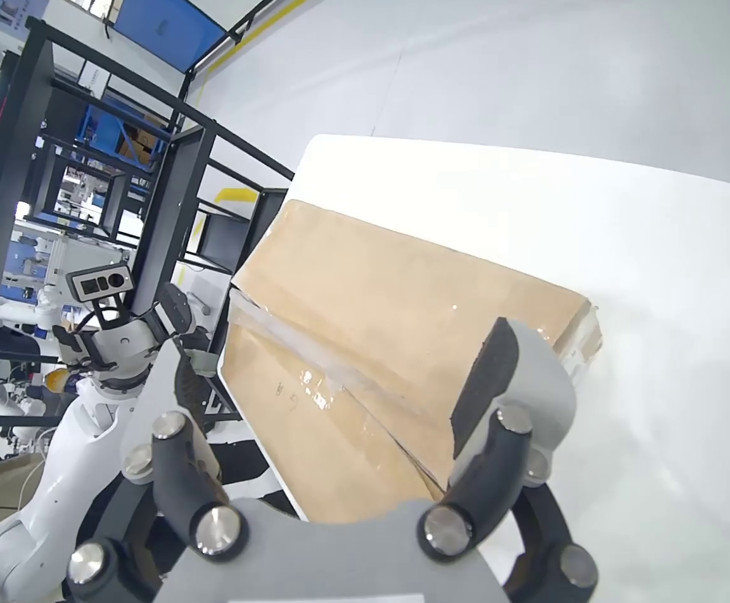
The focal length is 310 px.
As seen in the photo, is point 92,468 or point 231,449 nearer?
point 92,468

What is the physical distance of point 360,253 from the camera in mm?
255

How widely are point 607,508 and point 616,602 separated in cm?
7.2

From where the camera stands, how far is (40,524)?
35.0 cm

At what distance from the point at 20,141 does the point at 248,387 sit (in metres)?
0.694

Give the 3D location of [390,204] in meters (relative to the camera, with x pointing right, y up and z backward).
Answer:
(0.035, 0.144, -0.469)

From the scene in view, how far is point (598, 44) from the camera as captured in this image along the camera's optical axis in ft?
3.073

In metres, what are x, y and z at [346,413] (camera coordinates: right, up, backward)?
(-0.016, -0.089, -0.236)

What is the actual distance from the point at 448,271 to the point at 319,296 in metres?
0.119

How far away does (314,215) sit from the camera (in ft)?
1.007

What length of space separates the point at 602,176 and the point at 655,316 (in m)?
0.142

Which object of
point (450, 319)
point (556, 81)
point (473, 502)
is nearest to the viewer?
point (473, 502)

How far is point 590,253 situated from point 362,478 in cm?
28.6

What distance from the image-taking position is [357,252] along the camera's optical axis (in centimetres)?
25.7

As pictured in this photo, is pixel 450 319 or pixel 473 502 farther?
pixel 450 319

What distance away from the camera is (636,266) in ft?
0.874

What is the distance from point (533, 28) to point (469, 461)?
1.594 metres

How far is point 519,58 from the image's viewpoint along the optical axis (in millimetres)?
1103

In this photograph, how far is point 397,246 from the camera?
0.234 meters

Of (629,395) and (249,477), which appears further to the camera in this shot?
(249,477)

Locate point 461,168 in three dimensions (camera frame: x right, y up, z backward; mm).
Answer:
(124, 172, -403)

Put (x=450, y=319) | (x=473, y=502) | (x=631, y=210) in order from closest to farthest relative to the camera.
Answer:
(x=473, y=502), (x=450, y=319), (x=631, y=210)

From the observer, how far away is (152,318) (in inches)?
13.02
